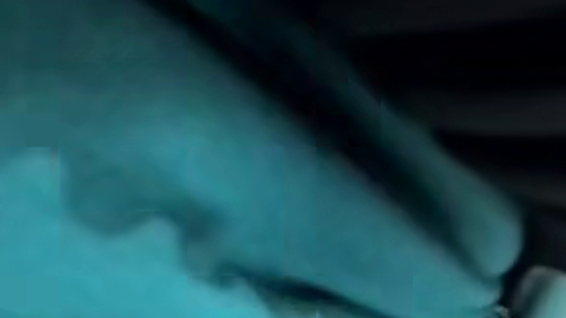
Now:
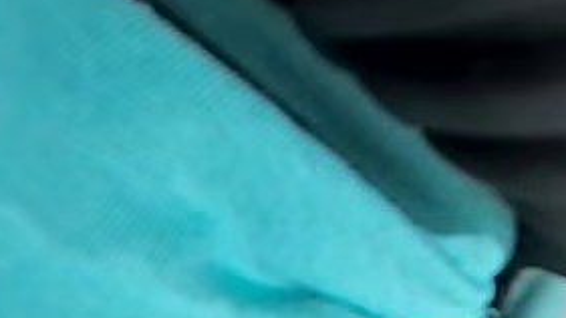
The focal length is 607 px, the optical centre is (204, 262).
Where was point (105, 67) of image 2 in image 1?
moved
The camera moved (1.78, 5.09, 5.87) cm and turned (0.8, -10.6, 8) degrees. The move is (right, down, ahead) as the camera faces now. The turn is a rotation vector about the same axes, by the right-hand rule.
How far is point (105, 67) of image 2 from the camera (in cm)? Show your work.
In image 1: it moved, so can't triangulate
Depth by eye ≈ 6.5 cm
